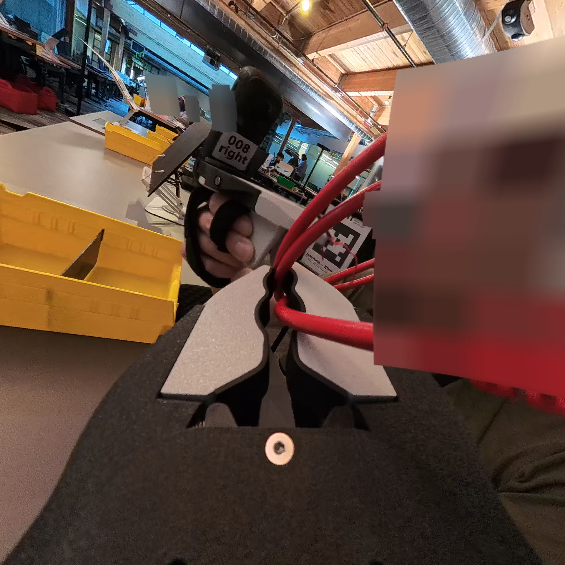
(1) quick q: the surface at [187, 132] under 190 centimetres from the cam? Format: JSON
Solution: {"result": true}
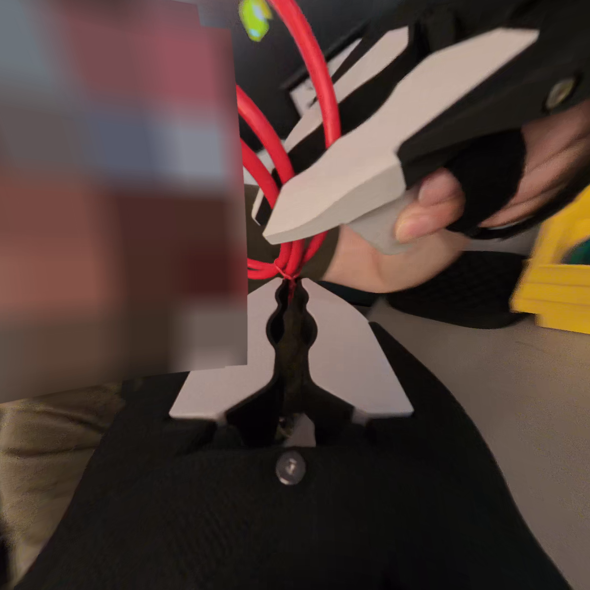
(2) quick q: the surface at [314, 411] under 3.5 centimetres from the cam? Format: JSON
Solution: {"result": false}
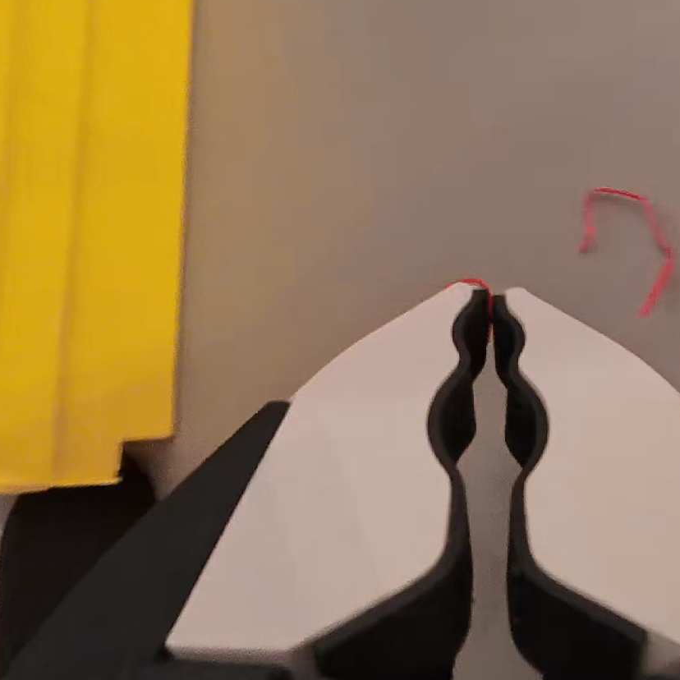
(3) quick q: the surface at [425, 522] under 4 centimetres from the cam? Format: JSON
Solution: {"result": false}
